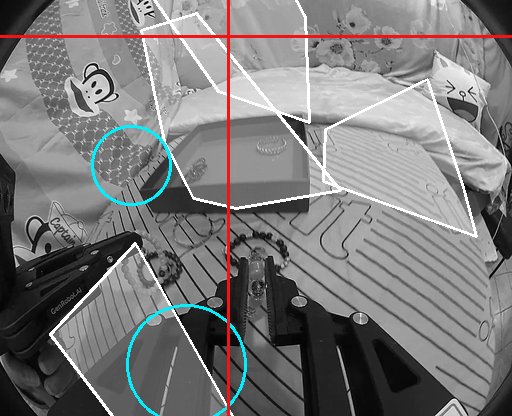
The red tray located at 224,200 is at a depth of 242 millimeters.
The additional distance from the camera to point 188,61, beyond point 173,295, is 605 millimeters.
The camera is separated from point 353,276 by 175 millimeters.
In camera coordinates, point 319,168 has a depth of 301 millimeters.
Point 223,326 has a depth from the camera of 64 millimeters.
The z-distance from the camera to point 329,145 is 349 millimeters.
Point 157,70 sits 563 millimeters from the camera.
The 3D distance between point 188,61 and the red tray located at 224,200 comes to 1051 millimeters.
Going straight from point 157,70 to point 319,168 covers 761 millimeters.
